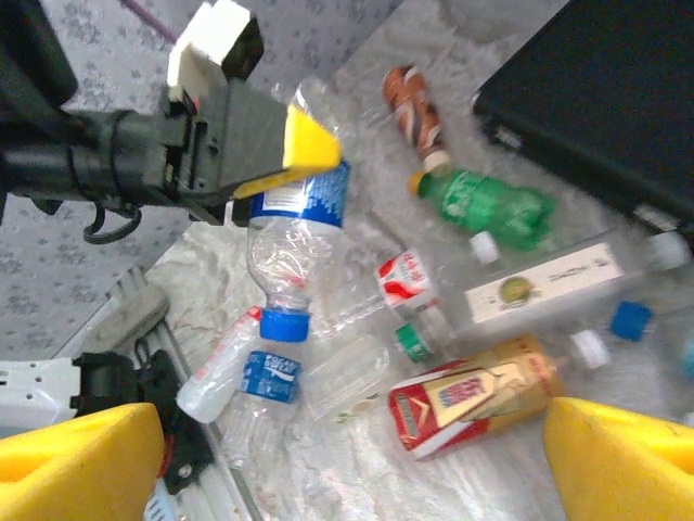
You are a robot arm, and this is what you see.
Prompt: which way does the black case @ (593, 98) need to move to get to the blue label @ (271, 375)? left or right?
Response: Left.

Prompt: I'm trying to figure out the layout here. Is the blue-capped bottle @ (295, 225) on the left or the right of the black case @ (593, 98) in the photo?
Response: Left.

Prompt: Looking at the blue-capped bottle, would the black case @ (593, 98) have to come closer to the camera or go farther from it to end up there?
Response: Closer.

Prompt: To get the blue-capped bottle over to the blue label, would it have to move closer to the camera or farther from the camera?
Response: Farther.

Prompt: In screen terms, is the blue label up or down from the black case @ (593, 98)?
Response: Down.

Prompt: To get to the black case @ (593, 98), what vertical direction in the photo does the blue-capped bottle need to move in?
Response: Up.

